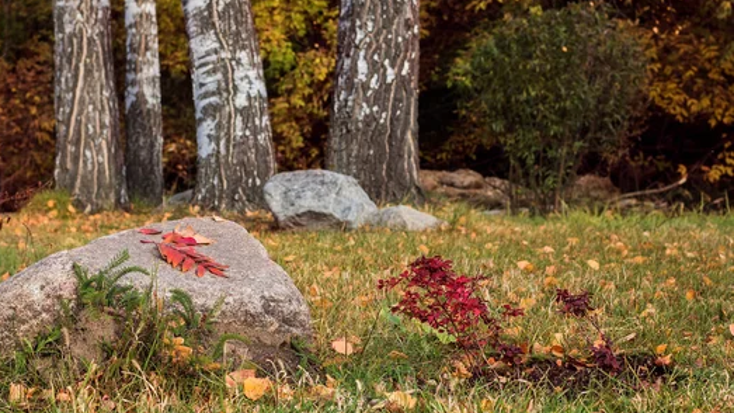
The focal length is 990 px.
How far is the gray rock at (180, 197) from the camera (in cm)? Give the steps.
Endpoints: (166, 204), (194, 194)
Physical size ≈ 33.0 cm
Size in the image = √((194 − 166)² + (204 − 194)²) = 30 px
Depth = focal length × physical size / size in the image = 990 × 33.0 / 30 = 1089.0 cm
